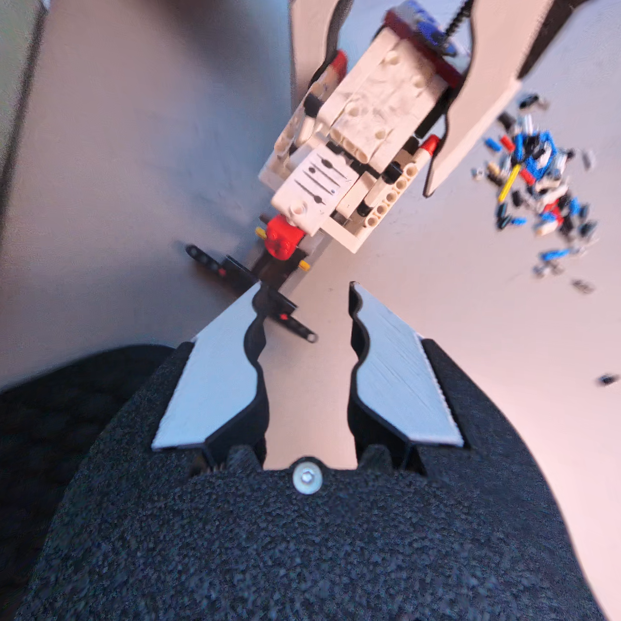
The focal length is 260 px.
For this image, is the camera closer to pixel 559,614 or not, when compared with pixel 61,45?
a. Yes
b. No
a.
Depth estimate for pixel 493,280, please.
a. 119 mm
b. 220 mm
b.
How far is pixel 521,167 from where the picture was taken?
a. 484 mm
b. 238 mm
b.
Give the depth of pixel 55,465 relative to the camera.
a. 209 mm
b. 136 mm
b.
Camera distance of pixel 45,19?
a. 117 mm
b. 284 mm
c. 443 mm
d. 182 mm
d.
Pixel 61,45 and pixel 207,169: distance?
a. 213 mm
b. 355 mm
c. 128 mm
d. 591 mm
c.
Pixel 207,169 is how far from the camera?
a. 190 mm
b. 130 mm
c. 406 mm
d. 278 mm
a.
